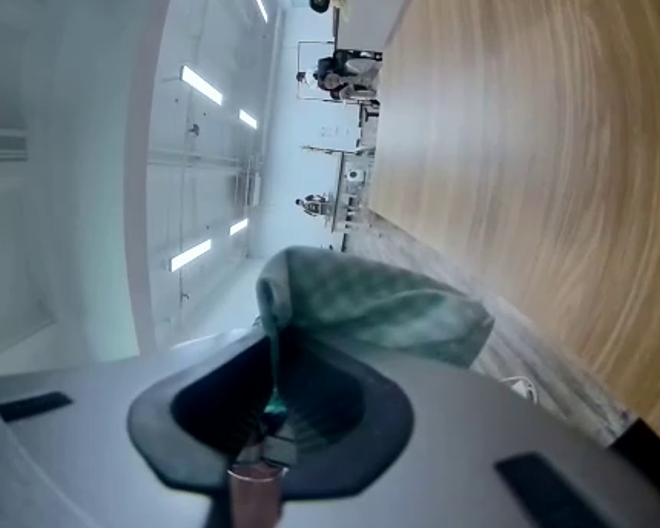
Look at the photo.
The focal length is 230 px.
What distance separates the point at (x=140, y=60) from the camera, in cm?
72.5
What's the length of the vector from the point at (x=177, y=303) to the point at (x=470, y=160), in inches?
171.5
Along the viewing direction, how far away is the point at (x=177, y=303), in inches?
138.2
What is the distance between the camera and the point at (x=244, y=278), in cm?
539.7
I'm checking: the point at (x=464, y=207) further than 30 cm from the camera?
Yes
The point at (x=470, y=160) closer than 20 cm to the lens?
No
